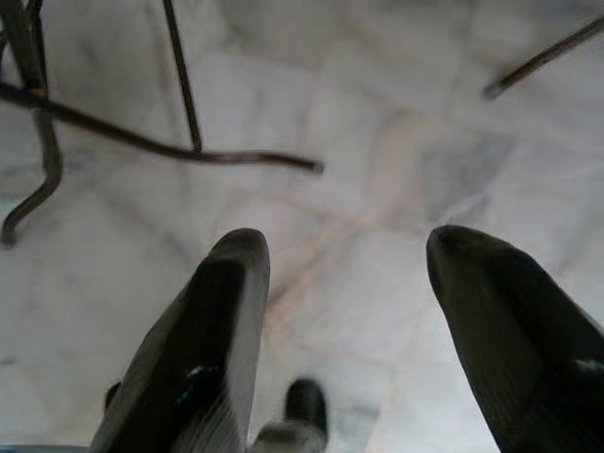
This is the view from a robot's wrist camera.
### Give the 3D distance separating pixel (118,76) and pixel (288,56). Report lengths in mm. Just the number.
391

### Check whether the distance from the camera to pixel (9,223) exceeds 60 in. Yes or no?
No

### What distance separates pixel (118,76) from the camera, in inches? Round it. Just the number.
34

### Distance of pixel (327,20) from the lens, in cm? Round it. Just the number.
87

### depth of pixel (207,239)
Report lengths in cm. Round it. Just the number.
76

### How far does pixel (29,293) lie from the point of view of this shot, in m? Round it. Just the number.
0.81

